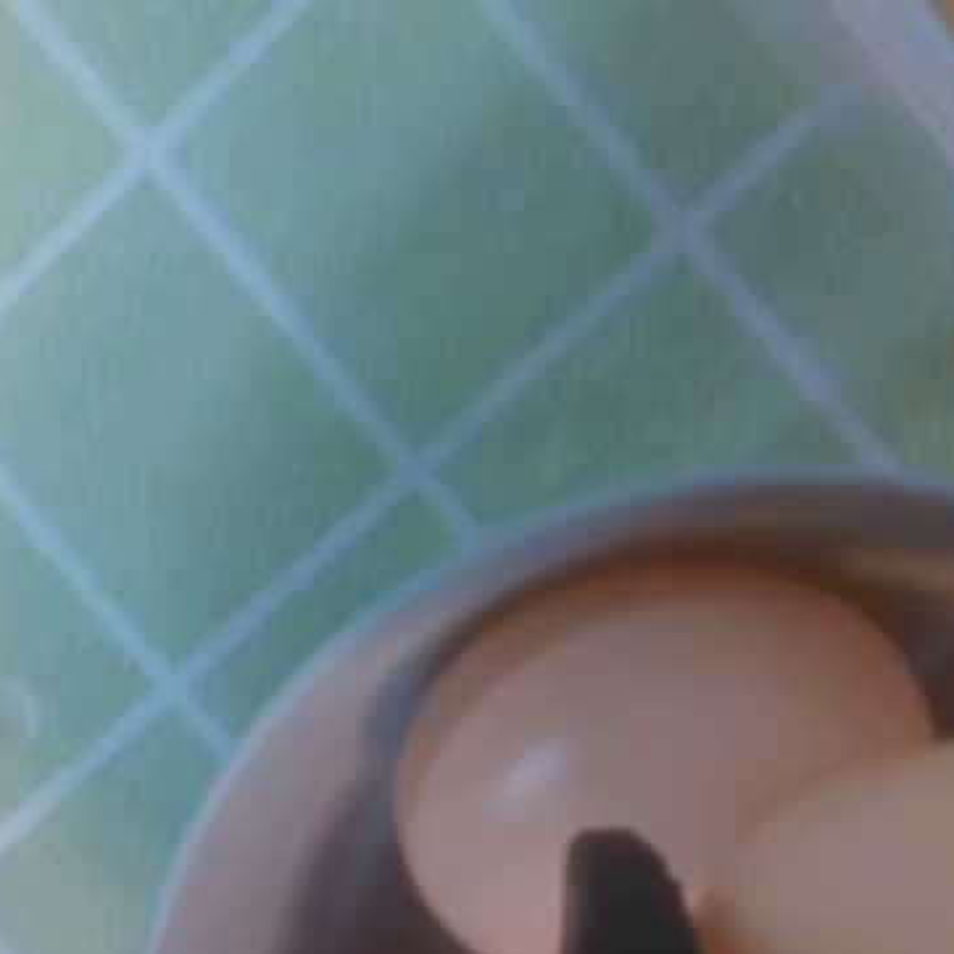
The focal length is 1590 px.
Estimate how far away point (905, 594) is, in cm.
16.2
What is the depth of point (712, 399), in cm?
18.4
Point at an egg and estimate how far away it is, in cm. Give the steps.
Position in the image: (657, 699)
Endpoints: (411, 873), (833, 599)
Span in pixels = √((833 - 411)² + (873 - 599)²) = 503 px
Physical span ≈ 5.0 cm
Depth = focal length × physical span / span in pixels = 1590 × 5.0 / 503 = 15.8 cm
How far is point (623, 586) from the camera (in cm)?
15.6
